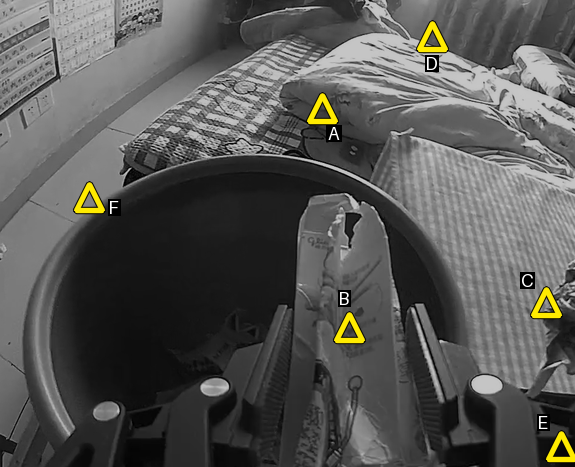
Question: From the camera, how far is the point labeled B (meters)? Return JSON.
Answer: {"result_m": 0.104}

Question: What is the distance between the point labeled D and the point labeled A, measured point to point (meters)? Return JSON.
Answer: {"result_m": 1.978}

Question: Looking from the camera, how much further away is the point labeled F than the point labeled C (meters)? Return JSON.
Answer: {"result_m": 1.112}

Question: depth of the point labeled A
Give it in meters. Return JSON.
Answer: {"result_m": 0.963}

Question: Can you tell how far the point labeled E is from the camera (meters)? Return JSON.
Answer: {"result_m": 0.053}

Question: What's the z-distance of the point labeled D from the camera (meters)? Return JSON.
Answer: {"result_m": 2.308}

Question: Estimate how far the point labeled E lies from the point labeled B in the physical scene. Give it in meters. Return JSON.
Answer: {"result_m": 0.066}

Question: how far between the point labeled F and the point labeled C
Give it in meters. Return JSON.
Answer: {"result_m": 1.532}

